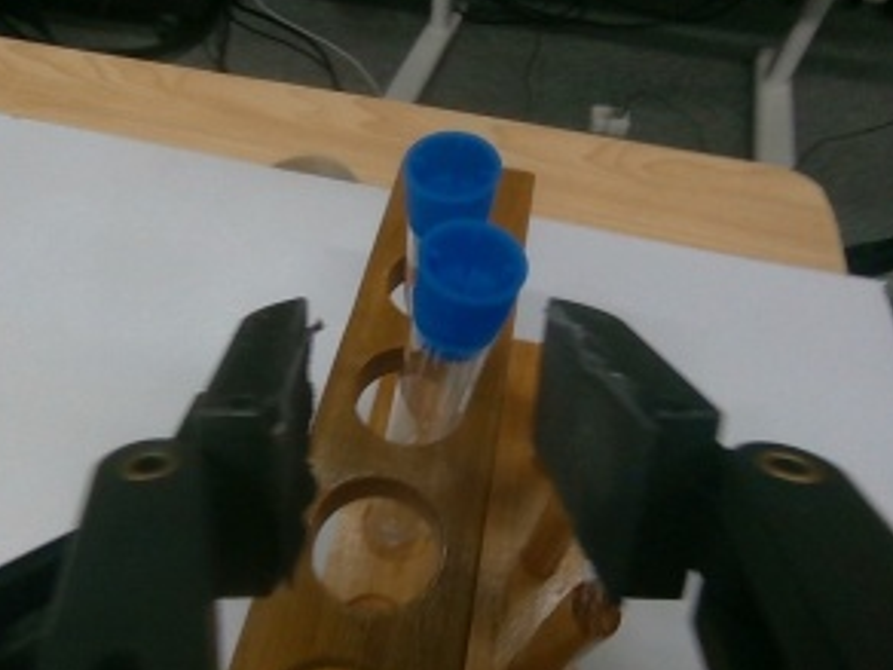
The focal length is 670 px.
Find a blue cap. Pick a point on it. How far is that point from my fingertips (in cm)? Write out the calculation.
Where the fingertips would meet: at (412, 359), depth ≈ 11.2 cm
Blue cap: at (472, 252), depth ≈ 9.9 cm
Forward = object depth - fingertip depth = 9.9 - 11.2 = -1.3 cm
Right of the fingertips ≈ 0.8 cm
Down from the fingertips ≈ -1.7 cm
Straight-line distance = √(forward² + right² + down²) = √((-1.3)² + 0.8² + (-1.7)²) = 2.3 cm
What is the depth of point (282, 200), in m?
0.296
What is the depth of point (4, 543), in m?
0.200
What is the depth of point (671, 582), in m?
0.076
